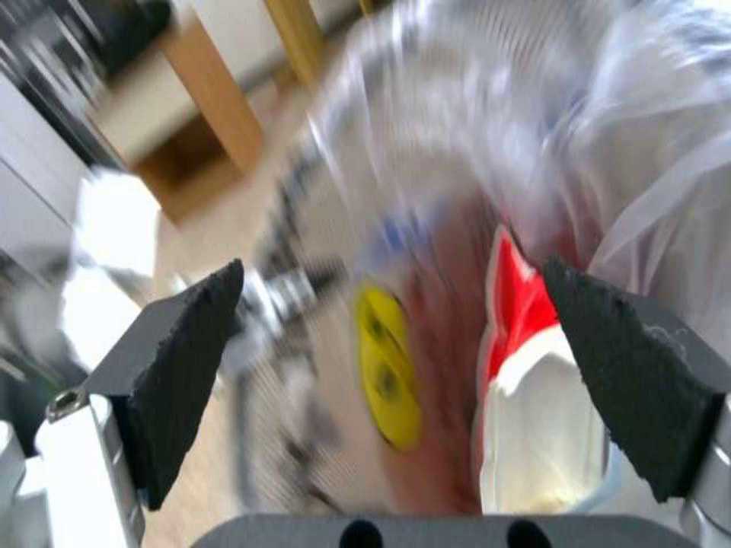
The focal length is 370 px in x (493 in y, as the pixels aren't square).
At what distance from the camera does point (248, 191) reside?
4.794 ft

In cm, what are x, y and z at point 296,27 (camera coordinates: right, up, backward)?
(-31.8, 84.7, -167.2)

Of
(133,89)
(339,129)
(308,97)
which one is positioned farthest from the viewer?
(308,97)

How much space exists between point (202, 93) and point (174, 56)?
12.3 centimetres

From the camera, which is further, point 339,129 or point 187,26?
point 187,26

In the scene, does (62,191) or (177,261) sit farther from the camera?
(62,191)

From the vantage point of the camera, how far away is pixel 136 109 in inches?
51.14

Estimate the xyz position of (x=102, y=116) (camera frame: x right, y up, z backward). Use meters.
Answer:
(-0.920, 0.417, -1.277)

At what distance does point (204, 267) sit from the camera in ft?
4.230

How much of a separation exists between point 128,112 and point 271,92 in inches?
31.97

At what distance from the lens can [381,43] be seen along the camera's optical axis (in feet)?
0.758

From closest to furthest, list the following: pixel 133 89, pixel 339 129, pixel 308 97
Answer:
pixel 339 129
pixel 133 89
pixel 308 97

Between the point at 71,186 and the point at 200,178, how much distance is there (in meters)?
0.997

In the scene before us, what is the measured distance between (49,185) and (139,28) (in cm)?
118.8

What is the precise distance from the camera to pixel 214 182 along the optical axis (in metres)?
1.563

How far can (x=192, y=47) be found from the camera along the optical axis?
1312mm

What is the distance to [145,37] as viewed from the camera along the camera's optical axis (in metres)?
1.234

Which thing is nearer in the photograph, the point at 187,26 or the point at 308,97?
the point at 187,26

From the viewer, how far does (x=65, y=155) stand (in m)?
2.028

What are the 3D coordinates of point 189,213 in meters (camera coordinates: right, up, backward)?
(-0.776, 0.204, -1.611)

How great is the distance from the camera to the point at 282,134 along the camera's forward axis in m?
1.598

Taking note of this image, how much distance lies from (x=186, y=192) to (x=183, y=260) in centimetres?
30.0

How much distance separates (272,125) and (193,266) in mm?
664
